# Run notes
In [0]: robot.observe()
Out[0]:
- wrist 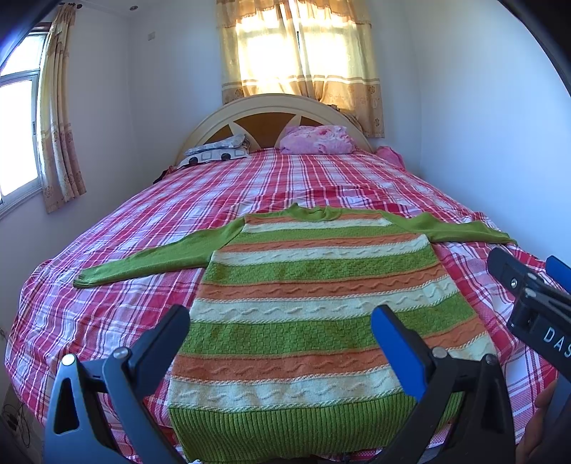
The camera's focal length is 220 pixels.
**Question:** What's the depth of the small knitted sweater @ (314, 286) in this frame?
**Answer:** Roughly 313 mm

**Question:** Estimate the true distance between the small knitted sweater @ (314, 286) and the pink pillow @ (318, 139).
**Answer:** Roughly 1430 mm

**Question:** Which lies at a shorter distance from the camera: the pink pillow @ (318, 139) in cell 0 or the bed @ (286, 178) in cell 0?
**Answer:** The bed

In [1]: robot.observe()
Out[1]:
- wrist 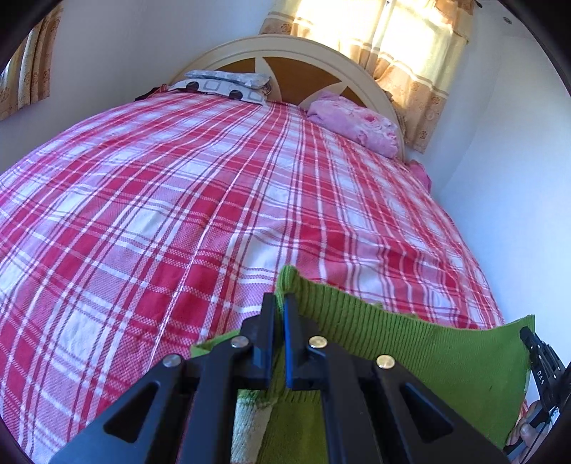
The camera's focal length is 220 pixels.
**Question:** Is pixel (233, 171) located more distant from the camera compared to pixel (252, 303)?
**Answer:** Yep

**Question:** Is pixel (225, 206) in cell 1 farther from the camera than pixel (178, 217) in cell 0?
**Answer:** Nope

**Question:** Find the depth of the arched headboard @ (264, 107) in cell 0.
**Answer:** Roughly 1674 mm

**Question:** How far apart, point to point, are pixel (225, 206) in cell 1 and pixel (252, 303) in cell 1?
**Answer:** Roughly 158 mm

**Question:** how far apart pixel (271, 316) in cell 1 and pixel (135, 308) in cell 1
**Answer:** Roughly 160 mm

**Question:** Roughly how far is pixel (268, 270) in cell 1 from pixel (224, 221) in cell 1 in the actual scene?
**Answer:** Roughly 95 mm

